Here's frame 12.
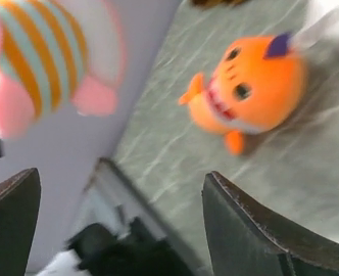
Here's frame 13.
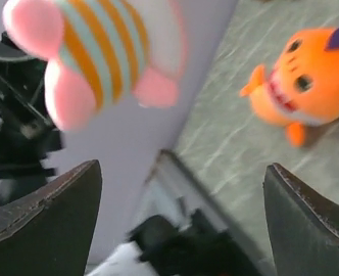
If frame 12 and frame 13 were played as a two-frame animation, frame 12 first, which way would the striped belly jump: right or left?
right
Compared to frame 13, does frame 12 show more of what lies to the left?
no
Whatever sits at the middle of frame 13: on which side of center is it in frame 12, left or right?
left
